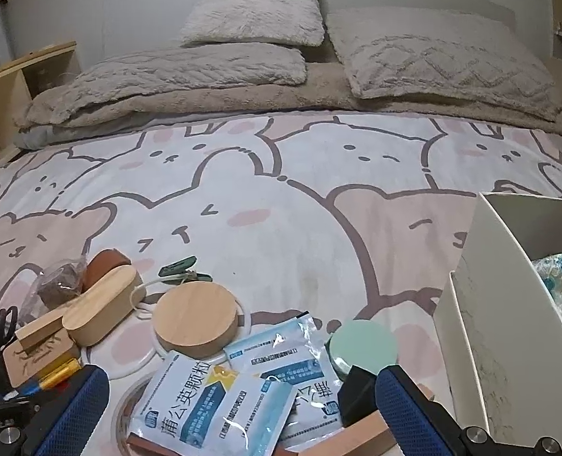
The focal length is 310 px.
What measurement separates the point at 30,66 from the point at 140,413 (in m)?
1.23

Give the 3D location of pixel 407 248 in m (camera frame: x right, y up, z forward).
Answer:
(0.124, -0.016, 0.291)

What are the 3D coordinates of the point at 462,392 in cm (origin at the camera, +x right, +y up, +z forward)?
(11.8, -9.5, 15.3)

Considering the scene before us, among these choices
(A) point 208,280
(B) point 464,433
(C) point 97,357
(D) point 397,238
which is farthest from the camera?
(D) point 397,238

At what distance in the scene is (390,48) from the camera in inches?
25.06

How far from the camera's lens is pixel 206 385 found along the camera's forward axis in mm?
170

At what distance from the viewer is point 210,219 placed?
0.35 metres

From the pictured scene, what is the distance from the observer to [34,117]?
2.177 feet

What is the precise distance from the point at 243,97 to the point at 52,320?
1.936 feet

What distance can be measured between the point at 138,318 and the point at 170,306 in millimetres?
43

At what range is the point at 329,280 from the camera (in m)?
0.26

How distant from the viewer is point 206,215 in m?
0.35

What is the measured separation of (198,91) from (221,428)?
68.9cm

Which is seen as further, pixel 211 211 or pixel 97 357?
pixel 211 211

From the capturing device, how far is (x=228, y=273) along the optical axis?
10.84 inches

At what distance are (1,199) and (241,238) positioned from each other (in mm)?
576

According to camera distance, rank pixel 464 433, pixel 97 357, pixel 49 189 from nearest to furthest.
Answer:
pixel 464 433, pixel 97 357, pixel 49 189

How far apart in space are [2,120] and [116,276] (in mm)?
1026

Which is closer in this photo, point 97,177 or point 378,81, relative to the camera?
point 97,177

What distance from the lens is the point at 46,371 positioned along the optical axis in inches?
7.28

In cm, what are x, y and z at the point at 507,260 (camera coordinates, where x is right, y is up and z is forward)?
(11.6, -1.1, 13.0)

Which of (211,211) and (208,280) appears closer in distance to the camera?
(208,280)

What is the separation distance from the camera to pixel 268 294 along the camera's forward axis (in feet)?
0.83
